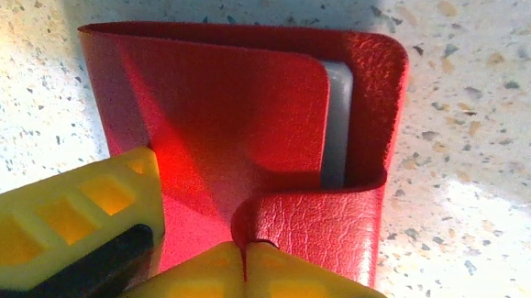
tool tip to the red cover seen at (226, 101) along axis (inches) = 0.3
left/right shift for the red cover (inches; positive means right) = -0.2
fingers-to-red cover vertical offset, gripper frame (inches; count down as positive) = -1.6
